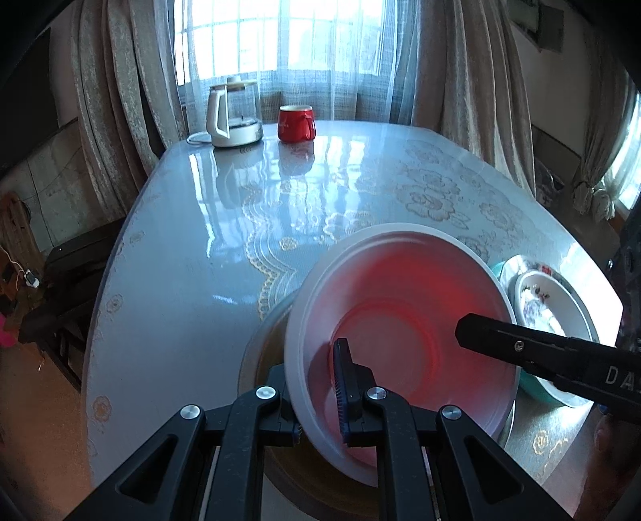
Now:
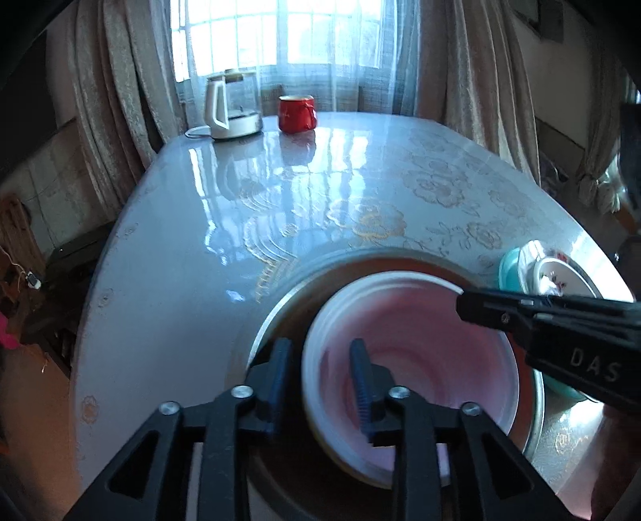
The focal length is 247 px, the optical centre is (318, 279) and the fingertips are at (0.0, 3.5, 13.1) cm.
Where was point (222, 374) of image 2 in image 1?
[235, 377]
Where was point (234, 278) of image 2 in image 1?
[237, 287]
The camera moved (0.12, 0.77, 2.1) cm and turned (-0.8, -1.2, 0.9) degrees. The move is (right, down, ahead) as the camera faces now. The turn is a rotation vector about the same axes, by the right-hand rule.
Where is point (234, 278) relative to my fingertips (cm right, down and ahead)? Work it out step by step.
Match in image 1: (237, 287)
Lens distortion: small
Without the rotation = (237, 287) rotated by (0.8, 1.2, -0.9) degrees = (243, 285)
Shift in x = 243 - 234 = 9 px, too small to triangulate
Depth ≈ 21.0 cm
Right of the camera ≈ -7.4 cm
Down from the camera ≈ -0.1 cm
Offset = (right, down, depth) - fingertips = (-7.4, -0.1, 21.0) - (0.0, 3.5, 13.1) = (-7.4, -3.6, 7.9) cm
If I closed now, would that point be between the fingertips? no
